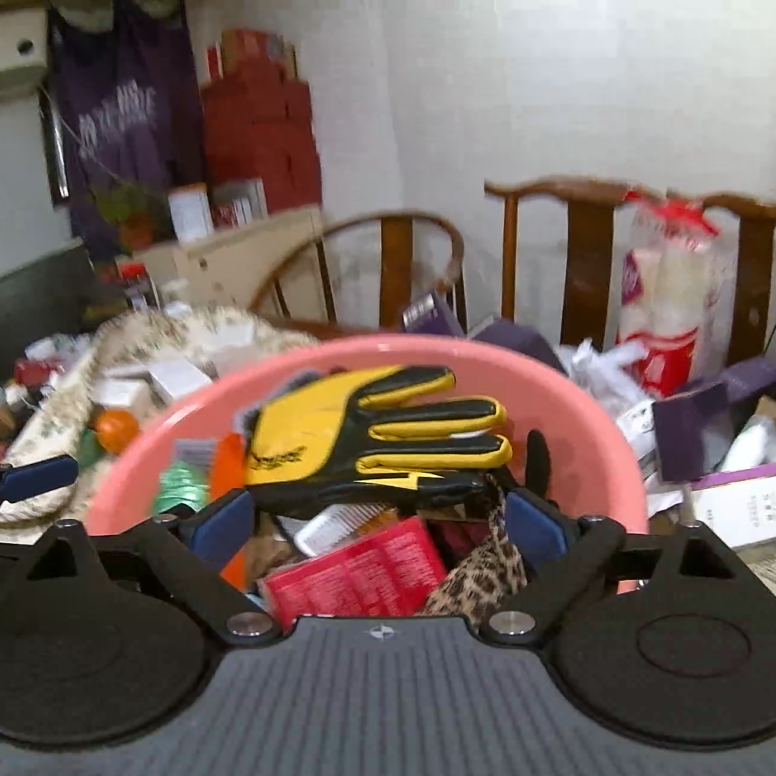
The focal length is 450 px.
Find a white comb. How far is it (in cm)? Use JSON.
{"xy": [333, 526], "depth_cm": 24.5}
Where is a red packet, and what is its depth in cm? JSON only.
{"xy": [363, 573], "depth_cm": 21.4}
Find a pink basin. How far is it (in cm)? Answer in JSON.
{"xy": [576, 405], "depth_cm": 28.3}
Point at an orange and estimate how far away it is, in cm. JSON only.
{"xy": [116, 431], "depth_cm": 46.8}
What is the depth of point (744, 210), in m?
0.74
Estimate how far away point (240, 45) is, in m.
1.09
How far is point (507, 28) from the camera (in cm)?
94.8
